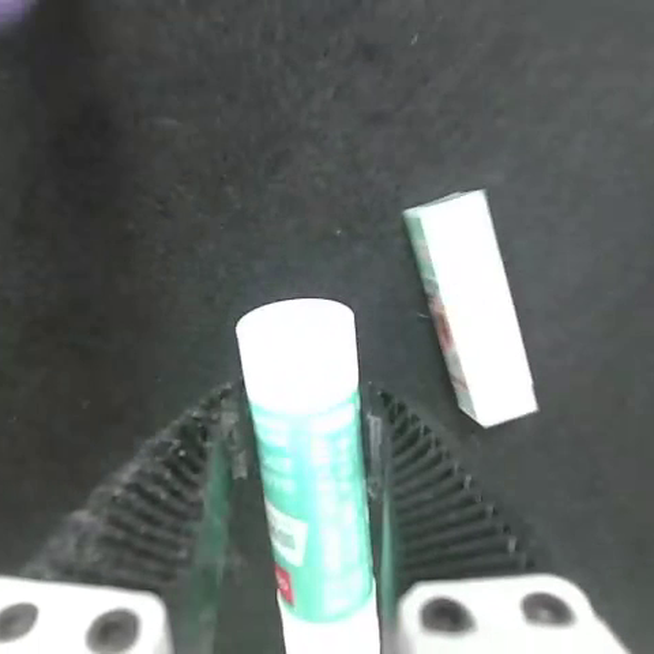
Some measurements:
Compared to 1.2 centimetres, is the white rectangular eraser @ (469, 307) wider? Yes
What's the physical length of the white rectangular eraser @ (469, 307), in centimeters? 7.1 centimetres
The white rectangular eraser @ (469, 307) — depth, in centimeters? 18.1 centimetres
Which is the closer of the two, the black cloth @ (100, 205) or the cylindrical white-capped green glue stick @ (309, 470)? The cylindrical white-capped green glue stick
